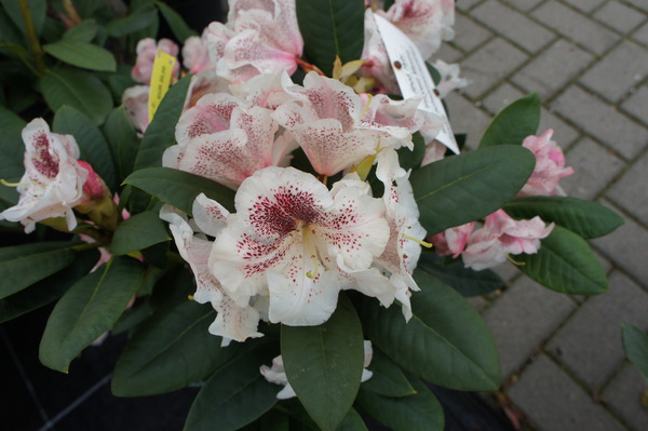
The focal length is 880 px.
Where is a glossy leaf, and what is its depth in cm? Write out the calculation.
Position in the image: (436, 338)
Opposite edges: (364, 300), (499, 372)
Span in the image = sqrt((499 - 364)**2 + (372 - 300)**2) = 153 px
Actual span ~ 8.4 cm
Depth = focal length * actual span / span in the image = 880 * 8.4 / 153 = 48.3 cm
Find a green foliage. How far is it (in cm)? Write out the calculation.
Position in the image: (568, 214)
Opposite edges: (507, 203), (622, 224)
Span in the image = sqrt((622 - 507)**2 + (224 - 203)**2) = 117 px
Actual span ~ 7.7 cm
Depth = focal length * actual span / span in the image = 880 * 7.7 / 117 = 57.9 cm
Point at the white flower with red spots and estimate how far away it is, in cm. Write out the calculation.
Position in the image: (296, 242)
Opposite edges: (214, 274), (382, 210)
Span in the image = sqrt((382 - 214)**2 + (274 - 210)**2) = 180 px
Actual span ~ 8.9 cm
Depth = focal length * actual span / span in the image = 880 * 8.9 / 180 = 43.5 cm
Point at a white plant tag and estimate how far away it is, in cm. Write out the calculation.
Position in the image: (414, 76)
Opposite edges: (375, 14), (458, 152)
Span in the image = sqrt((458 - 375)**2 + (152 - 14)**2) = 161 px
Actual span ~ 9.8 cm
Depth = focal length * actual span / span in the image = 880 * 9.8 / 161 = 53.6 cm
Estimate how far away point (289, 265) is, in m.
0.450
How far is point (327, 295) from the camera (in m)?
0.445
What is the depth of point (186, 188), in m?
0.463
